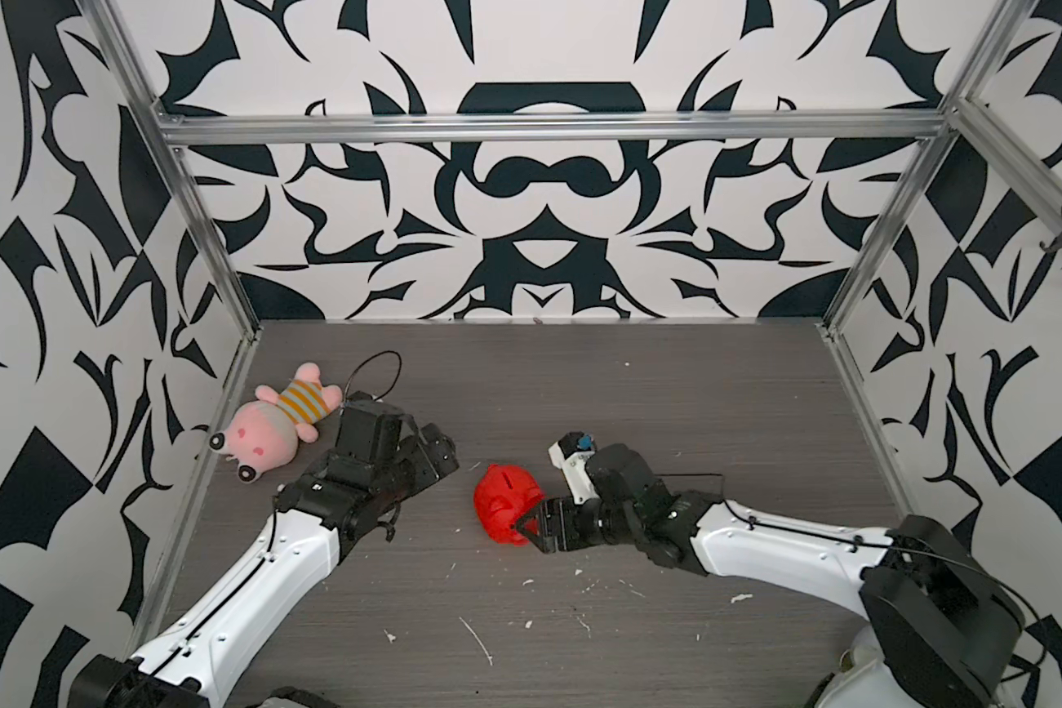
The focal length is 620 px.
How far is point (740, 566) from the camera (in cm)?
59.4
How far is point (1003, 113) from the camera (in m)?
0.862
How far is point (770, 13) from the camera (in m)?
0.843
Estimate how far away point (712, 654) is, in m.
0.837
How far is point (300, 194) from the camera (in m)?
1.057
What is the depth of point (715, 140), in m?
0.993
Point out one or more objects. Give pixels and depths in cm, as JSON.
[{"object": "pink plush pig toy", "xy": [261, 434], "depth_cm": 96.8}]
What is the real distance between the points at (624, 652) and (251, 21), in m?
0.994
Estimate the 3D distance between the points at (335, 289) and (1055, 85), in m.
1.134
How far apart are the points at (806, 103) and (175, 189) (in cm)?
100.6
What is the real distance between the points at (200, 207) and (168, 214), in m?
0.055
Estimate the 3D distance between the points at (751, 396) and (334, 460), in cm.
78.7
